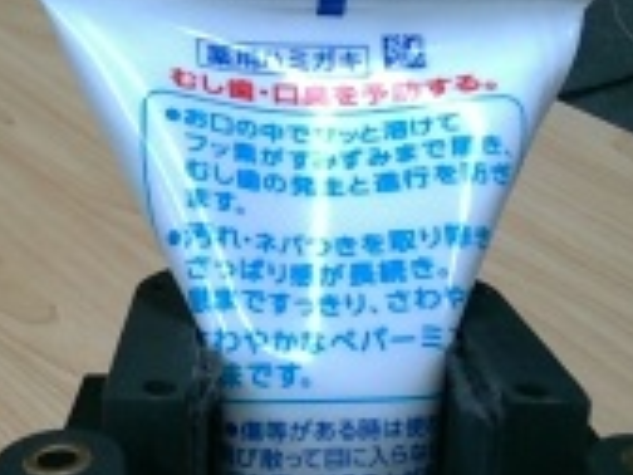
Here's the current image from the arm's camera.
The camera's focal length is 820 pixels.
Quick one: depth of the toothpaste tube at 325,258?
A. 5.2 centimeters
B. 8.6 centimeters
-> B. 8.6 centimeters
So how far is the toothpaste tube at 325,258 from point 107,24?
A. 1.9 centimeters
B. 0.6 centimeters
C. 3.4 centimeters
D. 1.0 centimeters
-> C. 3.4 centimeters
what is distance of point 107,24 to the camera
A. 8.8 centimeters
B. 36.8 centimeters
C. 18.0 centimeters
D. 75.1 centimeters
-> A. 8.8 centimeters
How far is point 39,292 from where the picture was taken?
A. 32.2 centimeters
B. 14.9 centimeters
-> A. 32.2 centimeters
Is it the case that point 216,292 is closer to the camera than point 81,269?
A. No
B. Yes
-> B. Yes
